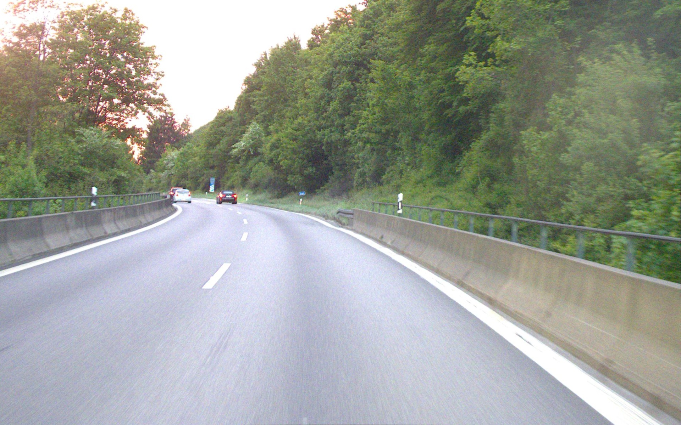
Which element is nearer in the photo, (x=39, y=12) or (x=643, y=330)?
(x=643, y=330)

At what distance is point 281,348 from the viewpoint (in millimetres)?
11768

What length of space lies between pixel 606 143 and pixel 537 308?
24369 mm

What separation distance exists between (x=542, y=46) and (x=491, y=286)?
29770 mm

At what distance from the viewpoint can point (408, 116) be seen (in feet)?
240

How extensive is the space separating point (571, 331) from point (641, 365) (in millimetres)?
2543

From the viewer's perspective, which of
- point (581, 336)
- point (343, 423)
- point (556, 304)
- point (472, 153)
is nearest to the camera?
point (343, 423)

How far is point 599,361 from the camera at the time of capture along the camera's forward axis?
1071 centimetres

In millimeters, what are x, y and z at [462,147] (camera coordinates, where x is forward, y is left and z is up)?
(69126, -7085, 3452)

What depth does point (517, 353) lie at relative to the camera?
11.5 meters

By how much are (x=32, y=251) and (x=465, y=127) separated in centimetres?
4520

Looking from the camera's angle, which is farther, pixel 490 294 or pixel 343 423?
pixel 490 294

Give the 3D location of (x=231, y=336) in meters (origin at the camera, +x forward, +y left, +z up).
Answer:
(12.73, 1.12, -1.33)

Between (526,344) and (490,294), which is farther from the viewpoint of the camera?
(490,294)

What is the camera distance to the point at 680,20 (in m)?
49.1

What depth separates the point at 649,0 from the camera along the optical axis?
146 feet

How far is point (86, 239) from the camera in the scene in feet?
100

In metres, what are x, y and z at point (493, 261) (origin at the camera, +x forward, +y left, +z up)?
(18.71, -2.39, -0.82)

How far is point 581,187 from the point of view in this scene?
39214mm

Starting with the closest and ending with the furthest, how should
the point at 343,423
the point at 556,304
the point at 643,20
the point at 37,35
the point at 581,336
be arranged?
the point at 343,423, the point at 581,336, the point at 556,304, the point at 643,20, the point at 37,35

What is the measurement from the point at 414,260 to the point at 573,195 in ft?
47.4

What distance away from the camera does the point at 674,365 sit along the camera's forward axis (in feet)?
29.5

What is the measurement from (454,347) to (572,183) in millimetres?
30931
